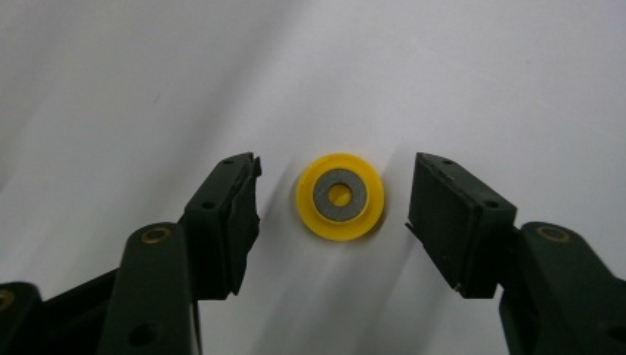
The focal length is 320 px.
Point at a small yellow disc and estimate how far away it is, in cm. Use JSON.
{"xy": [340, 190], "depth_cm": 11.1}
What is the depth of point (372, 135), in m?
0.119
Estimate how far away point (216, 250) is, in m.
0.073
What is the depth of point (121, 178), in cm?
11.8
